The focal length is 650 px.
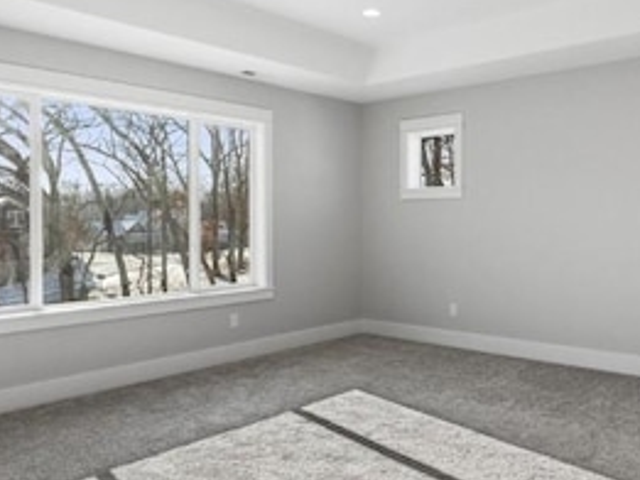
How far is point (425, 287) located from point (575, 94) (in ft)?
7.45

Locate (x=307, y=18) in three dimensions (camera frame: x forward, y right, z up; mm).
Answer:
(4997, -63, 1713)

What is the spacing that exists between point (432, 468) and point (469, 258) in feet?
9.66

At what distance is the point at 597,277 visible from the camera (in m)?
4.89

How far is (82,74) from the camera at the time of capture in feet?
15.4

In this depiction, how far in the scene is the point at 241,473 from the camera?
10.5 feet

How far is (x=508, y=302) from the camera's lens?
550 cm

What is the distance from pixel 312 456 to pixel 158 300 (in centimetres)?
226

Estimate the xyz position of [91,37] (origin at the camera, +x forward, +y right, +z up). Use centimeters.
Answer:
(451, -147, 135)

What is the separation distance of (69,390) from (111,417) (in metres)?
0.66

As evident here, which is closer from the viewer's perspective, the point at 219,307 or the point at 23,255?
the point at 23,255

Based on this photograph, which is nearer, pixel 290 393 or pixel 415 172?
pixel 290 393

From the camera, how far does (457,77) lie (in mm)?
5363

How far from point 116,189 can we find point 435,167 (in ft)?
9.47

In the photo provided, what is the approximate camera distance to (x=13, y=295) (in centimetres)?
457

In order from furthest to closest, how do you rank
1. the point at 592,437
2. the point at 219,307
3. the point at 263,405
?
the point at 219,307, the point at 263,405, the point at 592,437

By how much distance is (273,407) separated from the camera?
424 cm

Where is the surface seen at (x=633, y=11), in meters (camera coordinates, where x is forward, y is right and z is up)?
(4.00, 2.08, 1.51)

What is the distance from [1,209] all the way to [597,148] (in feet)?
14.0

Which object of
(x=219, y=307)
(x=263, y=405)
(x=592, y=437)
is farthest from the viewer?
(x=219, y=307)

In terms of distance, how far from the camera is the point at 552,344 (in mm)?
5197

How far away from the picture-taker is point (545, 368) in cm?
497

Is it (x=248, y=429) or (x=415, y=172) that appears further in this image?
(x=415, y=172)
